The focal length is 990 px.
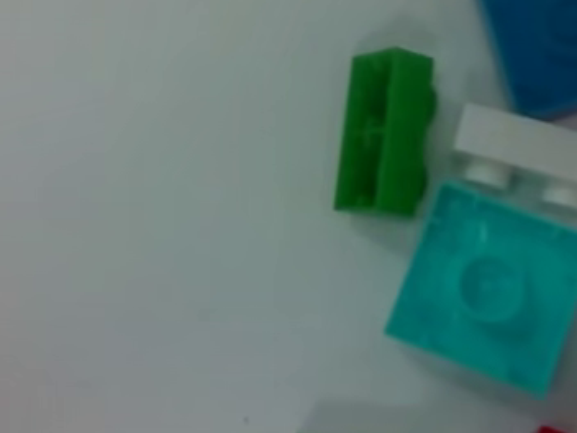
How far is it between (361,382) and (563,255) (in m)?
0.05

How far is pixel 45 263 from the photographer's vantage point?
0.671 feet

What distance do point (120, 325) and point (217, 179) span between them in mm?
35

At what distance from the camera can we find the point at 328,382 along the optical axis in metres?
0.20

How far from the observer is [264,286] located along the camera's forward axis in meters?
0.20

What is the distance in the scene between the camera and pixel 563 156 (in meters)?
0.18

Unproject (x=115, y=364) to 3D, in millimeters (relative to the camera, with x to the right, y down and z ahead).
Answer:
(-34, 29, 202)

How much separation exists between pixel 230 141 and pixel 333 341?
4.6cm

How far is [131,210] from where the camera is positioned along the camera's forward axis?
20.4cm

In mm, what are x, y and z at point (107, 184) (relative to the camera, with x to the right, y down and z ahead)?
(-37, -7, 205)

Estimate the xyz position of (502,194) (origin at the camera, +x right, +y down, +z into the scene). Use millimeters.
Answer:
(42, -4, 192)

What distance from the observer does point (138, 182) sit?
0.20 m

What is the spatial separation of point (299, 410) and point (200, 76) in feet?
0.23

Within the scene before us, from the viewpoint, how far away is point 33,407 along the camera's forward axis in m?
0.20

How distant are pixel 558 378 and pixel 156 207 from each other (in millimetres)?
87

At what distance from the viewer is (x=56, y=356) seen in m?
0.20

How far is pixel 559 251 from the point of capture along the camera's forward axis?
18.6cm

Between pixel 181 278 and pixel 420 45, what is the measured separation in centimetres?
6.8
